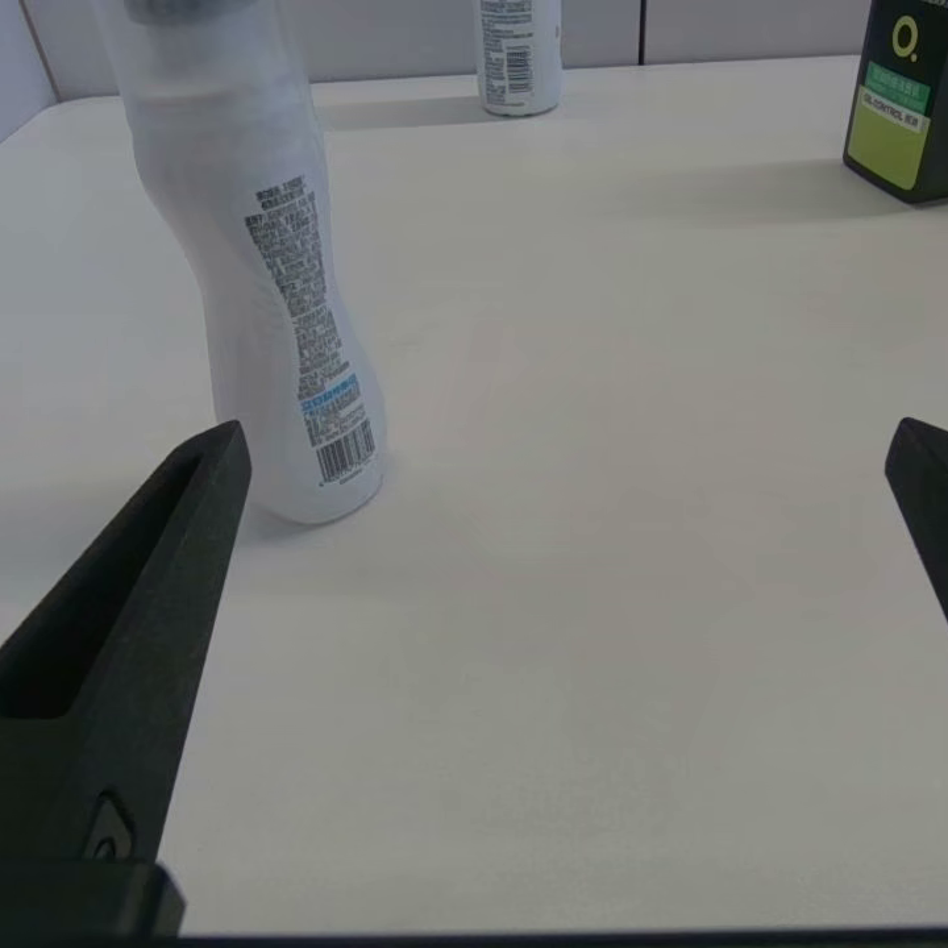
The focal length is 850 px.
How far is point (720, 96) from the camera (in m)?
0.524
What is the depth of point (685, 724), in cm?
19.5
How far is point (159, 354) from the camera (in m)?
0.331
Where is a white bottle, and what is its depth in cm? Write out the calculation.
Location: (529, 96)
Edge pixels: (477, 57), (561, 57)
Apparent size = 561 - 477 = 84 px
Real size ~ 4.9 cm
Distance from the camera = focal length * real size / apparent size = 850 * 4.9 / 84 = 49.6 cm
